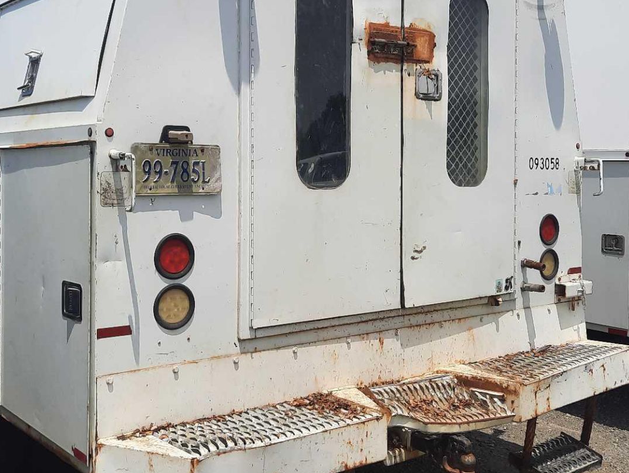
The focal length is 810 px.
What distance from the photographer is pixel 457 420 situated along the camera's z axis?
3.46 metres

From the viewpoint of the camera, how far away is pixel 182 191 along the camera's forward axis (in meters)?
3.06

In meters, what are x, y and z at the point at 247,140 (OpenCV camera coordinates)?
(-0.27, -0.39, 3.24)

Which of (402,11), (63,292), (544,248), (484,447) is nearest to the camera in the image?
(63,292)

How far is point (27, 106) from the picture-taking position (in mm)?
3390

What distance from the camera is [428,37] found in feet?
12.5

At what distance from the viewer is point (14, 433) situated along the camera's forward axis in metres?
3.96

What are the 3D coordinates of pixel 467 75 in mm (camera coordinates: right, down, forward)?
(776, -816, 4081)

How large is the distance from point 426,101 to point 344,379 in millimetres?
1347

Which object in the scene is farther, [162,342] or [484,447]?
[484,447]

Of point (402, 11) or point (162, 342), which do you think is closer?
point (162, 342)

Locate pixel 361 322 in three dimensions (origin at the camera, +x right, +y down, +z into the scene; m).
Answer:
(0.21, 0.38, 3.68)

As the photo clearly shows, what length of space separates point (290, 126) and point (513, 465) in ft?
6.89

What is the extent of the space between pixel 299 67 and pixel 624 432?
386 centimetres

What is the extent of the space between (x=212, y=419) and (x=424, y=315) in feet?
4.07

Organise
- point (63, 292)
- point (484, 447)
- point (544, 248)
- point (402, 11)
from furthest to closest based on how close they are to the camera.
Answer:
point (484, 447) → point (544, 248) → point (402, 11) → point (63, 292)

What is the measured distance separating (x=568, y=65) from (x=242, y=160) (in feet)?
7.28

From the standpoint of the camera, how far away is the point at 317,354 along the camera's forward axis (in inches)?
139

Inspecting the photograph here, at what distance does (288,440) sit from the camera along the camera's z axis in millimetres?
2907

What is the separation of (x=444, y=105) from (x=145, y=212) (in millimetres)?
1662

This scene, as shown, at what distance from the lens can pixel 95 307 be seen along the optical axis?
9.40ft

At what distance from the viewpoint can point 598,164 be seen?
4.95 metres

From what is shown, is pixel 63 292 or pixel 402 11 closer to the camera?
pixel 63 292
